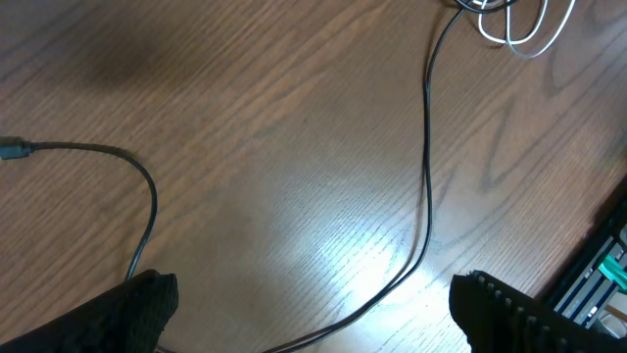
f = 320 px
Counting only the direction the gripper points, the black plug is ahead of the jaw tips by 19.2 centimetres.
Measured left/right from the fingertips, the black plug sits 26.8 centimetres to the left.
